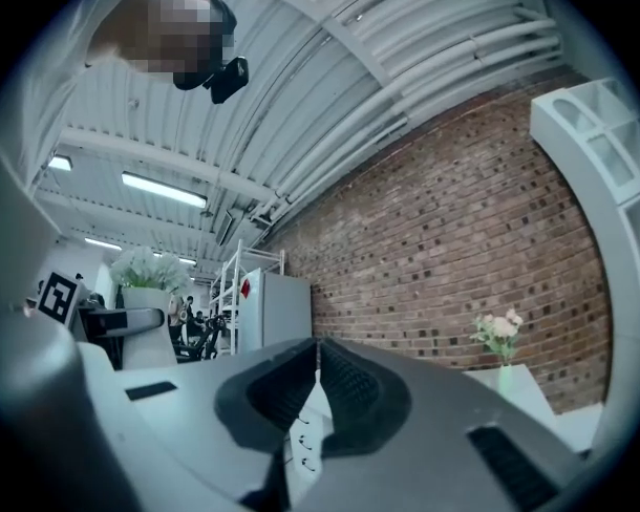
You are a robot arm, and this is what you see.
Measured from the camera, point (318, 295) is 61 inches away.
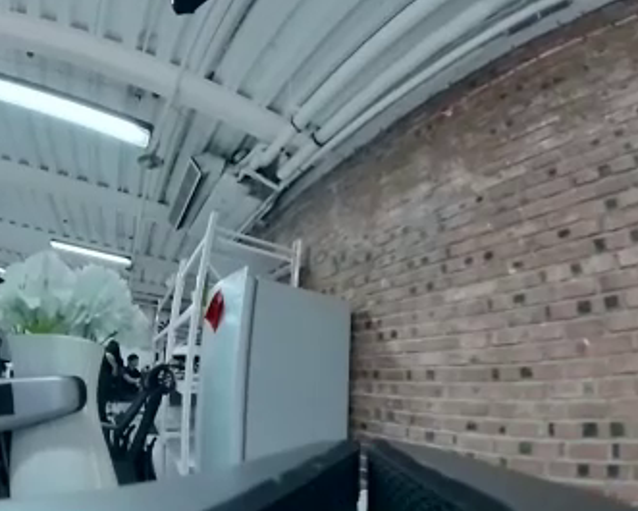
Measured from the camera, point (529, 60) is 38 inches away.
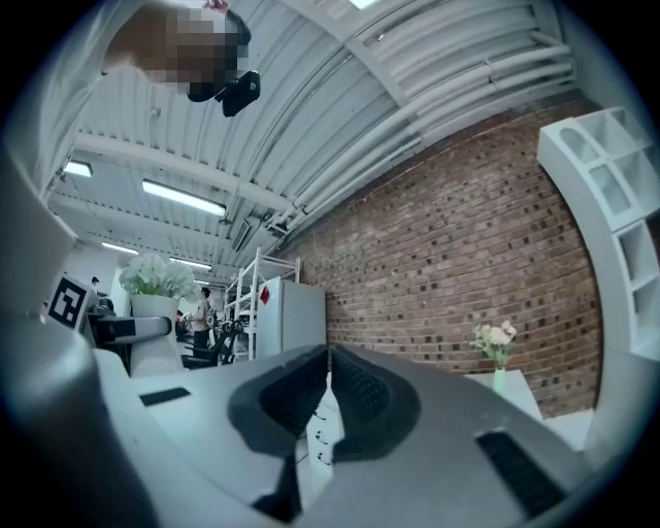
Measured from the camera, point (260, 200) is 78 inches away.
